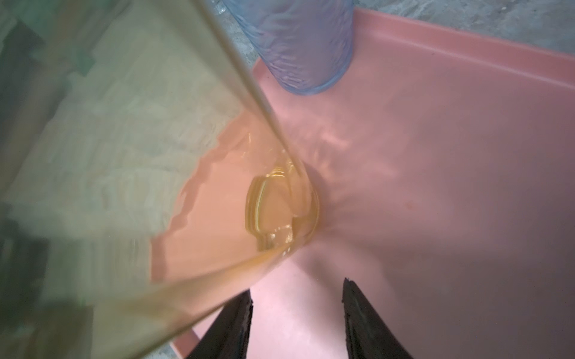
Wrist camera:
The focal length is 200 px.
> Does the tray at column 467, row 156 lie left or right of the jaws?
right
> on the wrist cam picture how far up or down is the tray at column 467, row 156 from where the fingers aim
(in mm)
43 millimetres up
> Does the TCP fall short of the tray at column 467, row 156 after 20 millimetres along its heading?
yes
